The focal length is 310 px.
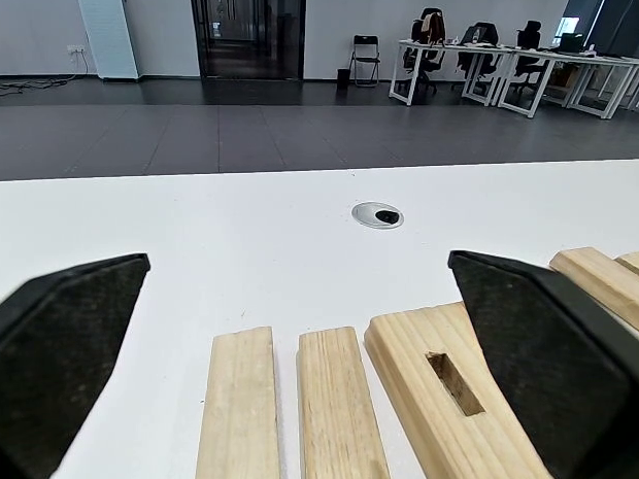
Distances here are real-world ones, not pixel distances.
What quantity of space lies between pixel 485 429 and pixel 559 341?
0.396 ft

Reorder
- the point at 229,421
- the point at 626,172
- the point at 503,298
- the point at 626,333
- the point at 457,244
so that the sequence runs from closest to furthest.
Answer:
1. the point at 626,333
2. the point at 503,298
3. the point at 229,421
4. the point at 457,244
5. the point at 626,172

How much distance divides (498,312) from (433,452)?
0.355 ft

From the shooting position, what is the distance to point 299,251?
0.987 feet

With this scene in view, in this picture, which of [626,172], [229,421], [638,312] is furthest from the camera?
[626,172]

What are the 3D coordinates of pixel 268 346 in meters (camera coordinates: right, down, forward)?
(-0.030, 0.064, 0.182)

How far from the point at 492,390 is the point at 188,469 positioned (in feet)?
0.513

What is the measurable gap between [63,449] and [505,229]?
41.4cm

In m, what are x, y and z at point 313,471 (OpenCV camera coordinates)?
(-0.002, 0.101, 0.131)

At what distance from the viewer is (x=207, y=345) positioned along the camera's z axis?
20.3cm

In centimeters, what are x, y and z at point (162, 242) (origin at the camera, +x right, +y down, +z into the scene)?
(-15.1, 0.3, 30.1)

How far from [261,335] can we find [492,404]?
0.130 metres

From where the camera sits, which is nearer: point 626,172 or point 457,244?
point 457,244

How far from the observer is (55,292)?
0.201 feet

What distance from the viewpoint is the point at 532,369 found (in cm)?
6.2

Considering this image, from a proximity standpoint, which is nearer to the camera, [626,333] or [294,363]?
[626,333]

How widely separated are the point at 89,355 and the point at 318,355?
13.0cm

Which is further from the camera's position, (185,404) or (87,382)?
(185,404)

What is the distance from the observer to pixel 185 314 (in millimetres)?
226

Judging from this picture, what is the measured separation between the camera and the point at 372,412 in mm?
154

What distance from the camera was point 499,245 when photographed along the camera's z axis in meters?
0.334

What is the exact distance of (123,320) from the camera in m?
0.082

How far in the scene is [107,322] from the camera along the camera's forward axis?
2.96 inches
